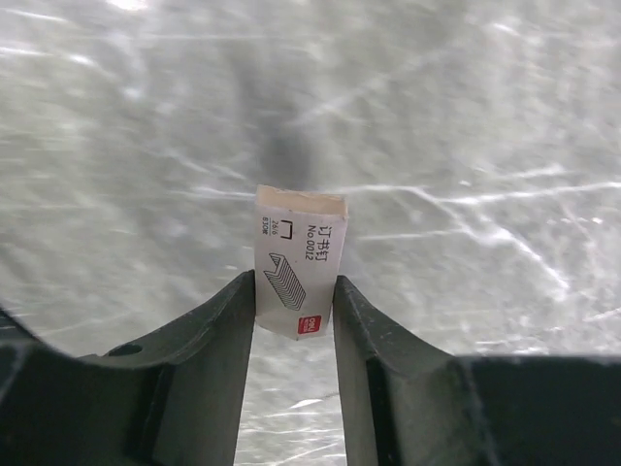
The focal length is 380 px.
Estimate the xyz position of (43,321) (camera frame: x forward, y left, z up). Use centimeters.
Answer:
(20.3, 14.4, -4.7)

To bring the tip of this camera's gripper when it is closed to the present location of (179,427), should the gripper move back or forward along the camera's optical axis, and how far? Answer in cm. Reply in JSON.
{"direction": "back", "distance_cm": 8.3}

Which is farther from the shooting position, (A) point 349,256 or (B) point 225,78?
(A) point 349,256

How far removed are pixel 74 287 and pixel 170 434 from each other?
0.527 feet

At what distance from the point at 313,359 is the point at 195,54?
0.198 m

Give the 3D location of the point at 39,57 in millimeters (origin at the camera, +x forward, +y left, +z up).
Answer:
(130, 94, 62)

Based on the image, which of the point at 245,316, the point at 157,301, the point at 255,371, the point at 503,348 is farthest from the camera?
the point at 503,348

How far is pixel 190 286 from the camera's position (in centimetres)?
20.3

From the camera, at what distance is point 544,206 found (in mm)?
205

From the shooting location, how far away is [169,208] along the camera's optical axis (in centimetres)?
17.3

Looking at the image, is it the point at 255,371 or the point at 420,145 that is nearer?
the point at 420,145

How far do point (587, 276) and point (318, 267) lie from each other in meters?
0.216

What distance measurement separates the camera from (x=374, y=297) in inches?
9.02

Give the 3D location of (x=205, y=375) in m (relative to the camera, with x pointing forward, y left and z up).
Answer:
(0.080, 0.022, -0.030)

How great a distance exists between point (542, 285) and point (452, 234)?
0.297 ft

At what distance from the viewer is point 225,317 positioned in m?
0.098

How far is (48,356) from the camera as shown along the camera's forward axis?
38 millimetres

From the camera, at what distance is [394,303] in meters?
0.235

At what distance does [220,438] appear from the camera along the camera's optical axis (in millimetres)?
94

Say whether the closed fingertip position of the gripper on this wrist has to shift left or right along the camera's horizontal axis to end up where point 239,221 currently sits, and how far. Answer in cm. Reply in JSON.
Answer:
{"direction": "left", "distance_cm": 2.8}

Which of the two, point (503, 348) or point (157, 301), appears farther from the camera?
point (503, 348)

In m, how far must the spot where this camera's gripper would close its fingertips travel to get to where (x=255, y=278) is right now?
0.018

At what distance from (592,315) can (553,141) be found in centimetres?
16.7

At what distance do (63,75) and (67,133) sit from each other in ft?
0.073

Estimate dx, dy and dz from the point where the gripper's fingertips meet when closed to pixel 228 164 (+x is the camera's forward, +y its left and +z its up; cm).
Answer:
(1.5, 2.9, 4.8)

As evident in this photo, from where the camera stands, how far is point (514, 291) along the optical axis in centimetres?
24.6

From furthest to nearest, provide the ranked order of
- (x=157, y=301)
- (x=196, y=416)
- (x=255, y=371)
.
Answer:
(x=255, y=371), (x=157, y=301), (x=196, y=416)
